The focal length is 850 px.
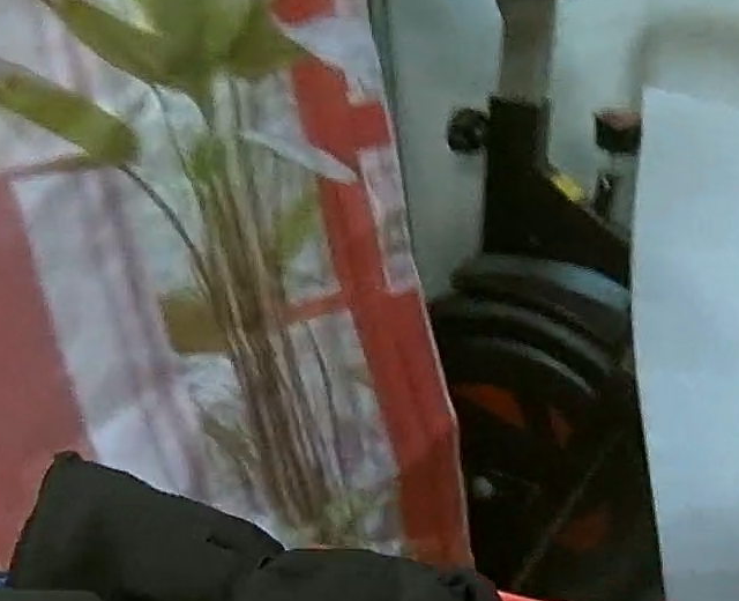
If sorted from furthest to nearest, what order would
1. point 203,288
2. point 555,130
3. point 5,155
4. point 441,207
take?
point 441,207 > point 555,130 > point 203,288 > point 5,155

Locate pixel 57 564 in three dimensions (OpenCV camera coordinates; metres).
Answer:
(-0.079, 0.062, 0.198)

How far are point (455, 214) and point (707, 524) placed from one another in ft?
1.470

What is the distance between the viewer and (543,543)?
1009 mm

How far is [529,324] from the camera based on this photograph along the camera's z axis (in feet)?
3.078

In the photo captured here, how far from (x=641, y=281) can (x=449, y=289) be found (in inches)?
9.92

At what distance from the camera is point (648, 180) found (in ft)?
2.701

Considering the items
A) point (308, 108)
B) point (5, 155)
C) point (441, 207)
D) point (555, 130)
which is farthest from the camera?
point (441, 207)

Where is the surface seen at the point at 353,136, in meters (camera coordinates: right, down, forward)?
(-0.017, -0.157, 0.819)

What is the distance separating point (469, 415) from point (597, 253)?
27.0 centimetres

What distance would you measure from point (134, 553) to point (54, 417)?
44.1 centimetres

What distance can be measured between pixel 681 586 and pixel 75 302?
584 mm

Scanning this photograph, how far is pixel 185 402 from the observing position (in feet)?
2.270

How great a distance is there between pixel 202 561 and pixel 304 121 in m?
0.617

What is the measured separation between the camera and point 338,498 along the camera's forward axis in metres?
0.811

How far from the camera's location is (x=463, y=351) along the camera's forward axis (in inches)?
39.78

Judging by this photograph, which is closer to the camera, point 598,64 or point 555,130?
point 555,130

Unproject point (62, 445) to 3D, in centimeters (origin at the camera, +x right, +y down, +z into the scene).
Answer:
(-22.9, 9.8, 60.8)

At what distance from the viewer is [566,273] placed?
0.902 m

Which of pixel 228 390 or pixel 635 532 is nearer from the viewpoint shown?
pixel 228 390

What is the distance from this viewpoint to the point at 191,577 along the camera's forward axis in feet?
0.644

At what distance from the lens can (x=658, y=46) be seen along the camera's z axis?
1.045 m

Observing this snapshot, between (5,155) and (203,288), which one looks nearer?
(5,155)
